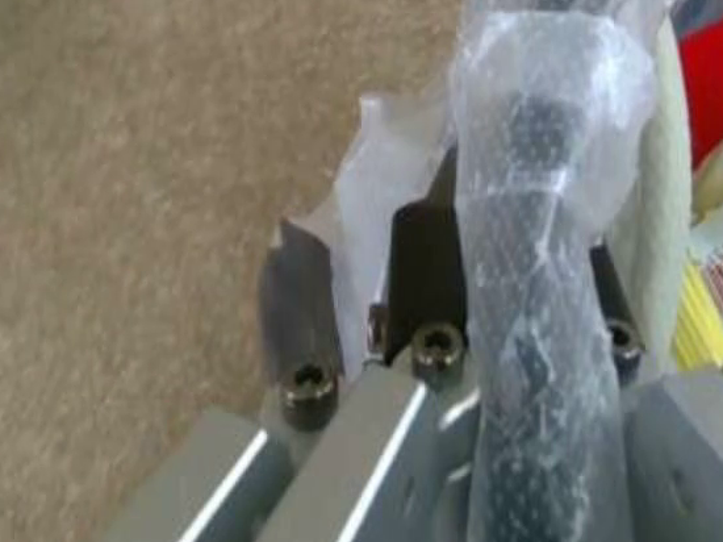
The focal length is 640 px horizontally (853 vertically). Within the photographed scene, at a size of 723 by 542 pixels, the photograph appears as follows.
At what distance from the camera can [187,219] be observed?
387 millimetres

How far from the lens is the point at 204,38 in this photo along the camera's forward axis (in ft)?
1.366

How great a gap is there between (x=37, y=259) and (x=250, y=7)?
170 millimetres

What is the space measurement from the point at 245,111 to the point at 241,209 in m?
0.049

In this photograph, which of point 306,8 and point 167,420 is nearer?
point 167,420

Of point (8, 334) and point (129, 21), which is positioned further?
point (129, 21)

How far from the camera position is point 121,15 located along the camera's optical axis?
427mm

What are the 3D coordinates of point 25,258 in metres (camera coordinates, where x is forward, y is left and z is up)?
(0.388, 0.191, 0.006)

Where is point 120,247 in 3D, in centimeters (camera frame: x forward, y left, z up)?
(38.8, 13.8, 1.1)

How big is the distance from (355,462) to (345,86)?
348 mm

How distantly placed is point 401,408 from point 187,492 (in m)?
0.026

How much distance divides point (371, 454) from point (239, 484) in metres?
0.016

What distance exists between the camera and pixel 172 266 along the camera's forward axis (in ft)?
1.256

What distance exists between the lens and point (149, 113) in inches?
16.10

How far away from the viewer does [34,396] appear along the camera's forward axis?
14.54 inches

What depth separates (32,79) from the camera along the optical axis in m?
0.416

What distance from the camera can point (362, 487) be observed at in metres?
0.073

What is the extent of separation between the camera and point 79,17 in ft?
1.399

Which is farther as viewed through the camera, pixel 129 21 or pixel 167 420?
pixel 129 21

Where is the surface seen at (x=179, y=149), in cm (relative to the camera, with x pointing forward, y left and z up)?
(39.9, 10.9, 5.6)

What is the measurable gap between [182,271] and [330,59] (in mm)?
134
